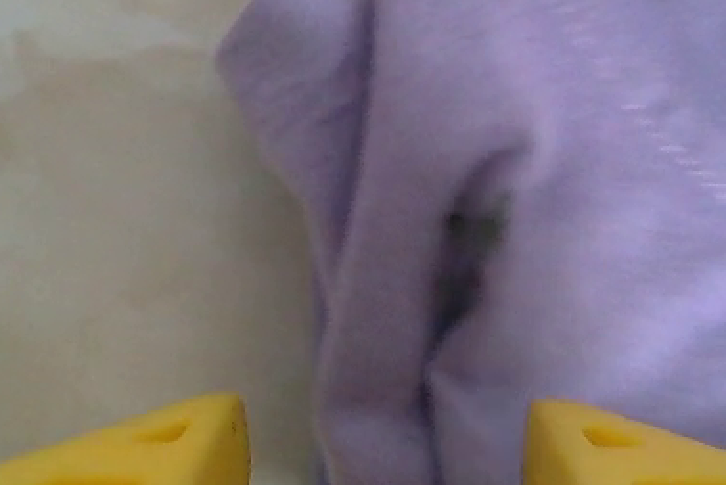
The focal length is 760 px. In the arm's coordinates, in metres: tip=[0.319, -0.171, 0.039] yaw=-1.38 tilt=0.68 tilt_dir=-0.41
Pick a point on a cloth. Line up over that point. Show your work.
Cloth: at (650, 200)
Going straight down, the gripper lands at: (351, 413)
Error right in the picture ≈ 0.042 m
Error up in the picture ≈ 0.030 m
Picture right, in the arm's axes = (cos(yaw), sin(yaw)) = (cos(-1.38), sin(-1.38)) = (0.190, -0.982)
Picture up, in the arm's axes = (-sin(yaw), cos(yaw)) = (0.982, 0.190)
Move = error right × picture right + error up × picture up = 0.042 × (0.190, -0.982) + 0.030 × (0.982, 0.190) = (0.037, -0.036) m
Target = tip + move = (0.319, -0.171) + (0.037, -0.036) = (0.356, -0.207) m
Length of the move = √(0.037² + (-0.036)²) = 0.052 m
Lined up before moving (within 0.02 m)? 0.052 ≥ 0.02, so no
